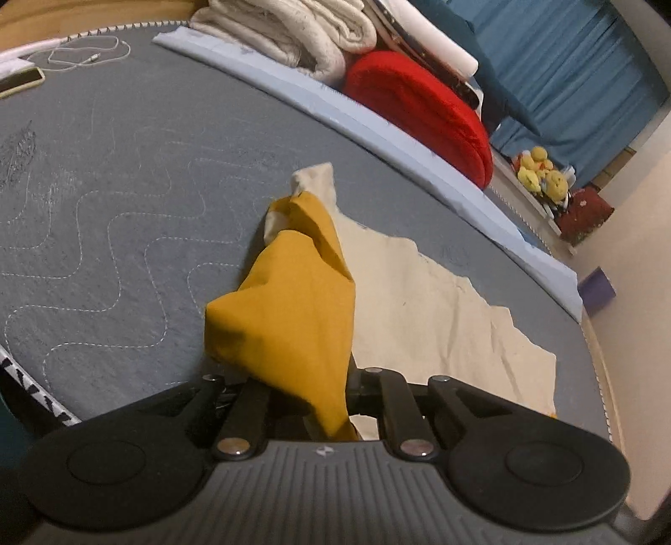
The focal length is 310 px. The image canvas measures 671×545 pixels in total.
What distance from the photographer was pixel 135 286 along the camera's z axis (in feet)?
0.794

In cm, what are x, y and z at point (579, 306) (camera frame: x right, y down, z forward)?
(108.9, 10.7, 101.6)

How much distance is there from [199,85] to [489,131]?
1003 mm

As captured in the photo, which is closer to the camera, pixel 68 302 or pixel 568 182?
pixel 68 302

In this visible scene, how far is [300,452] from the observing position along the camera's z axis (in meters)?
0.060

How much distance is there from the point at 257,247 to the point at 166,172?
0.516ft

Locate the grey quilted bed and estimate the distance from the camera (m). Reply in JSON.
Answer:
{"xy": [104, 176], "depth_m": 0.282}

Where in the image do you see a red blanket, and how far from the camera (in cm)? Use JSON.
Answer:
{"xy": [419, 104], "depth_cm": 76.4}

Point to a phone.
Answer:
(21, 80)

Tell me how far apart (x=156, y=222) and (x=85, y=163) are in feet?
0.457

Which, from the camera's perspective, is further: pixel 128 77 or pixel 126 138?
pixel 128 77

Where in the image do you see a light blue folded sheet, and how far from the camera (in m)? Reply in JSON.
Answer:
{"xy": [377, 125], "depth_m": 0.757}

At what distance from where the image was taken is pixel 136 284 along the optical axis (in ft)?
0.799

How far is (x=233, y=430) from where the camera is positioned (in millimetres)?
67

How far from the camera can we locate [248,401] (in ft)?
0.277

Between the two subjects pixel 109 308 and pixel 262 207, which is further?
pixel 262 207

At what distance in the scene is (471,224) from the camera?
0.831 m

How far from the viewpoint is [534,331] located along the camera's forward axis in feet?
2.188

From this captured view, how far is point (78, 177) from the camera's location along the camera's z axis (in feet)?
0.849

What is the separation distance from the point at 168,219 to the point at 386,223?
36.9 cm

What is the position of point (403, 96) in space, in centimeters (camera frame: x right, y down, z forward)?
(21.7, -52.9, 75.9)
